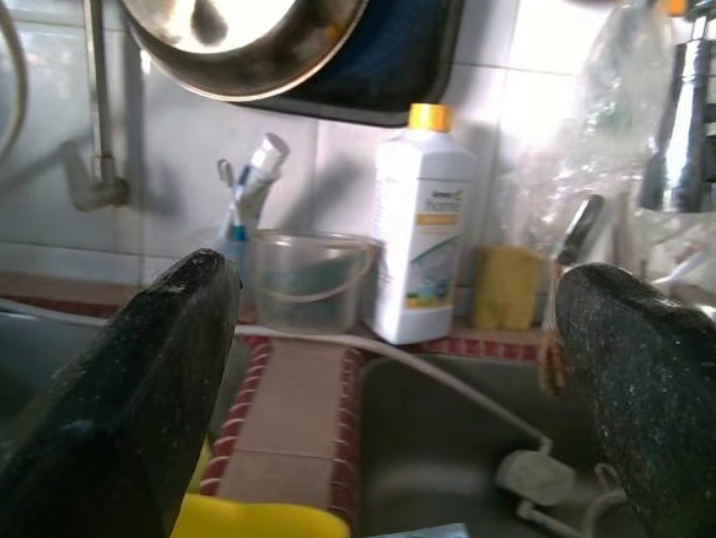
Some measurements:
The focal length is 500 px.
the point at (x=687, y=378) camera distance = 2.6 inches
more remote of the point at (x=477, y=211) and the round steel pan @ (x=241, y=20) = the point at (x=477, y=211)
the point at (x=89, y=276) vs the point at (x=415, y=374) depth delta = 3.3 inches
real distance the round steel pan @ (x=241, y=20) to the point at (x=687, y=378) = 17.5 inches
